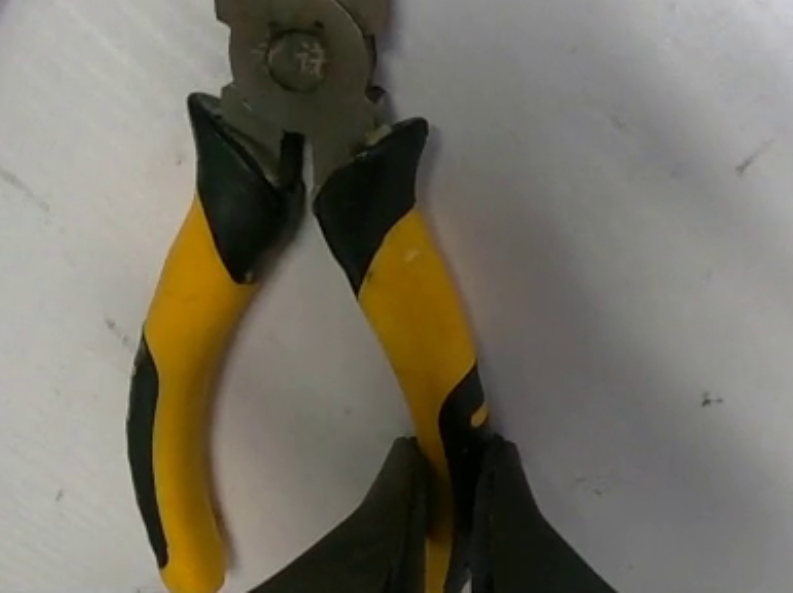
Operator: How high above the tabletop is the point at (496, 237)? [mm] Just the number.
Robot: 0
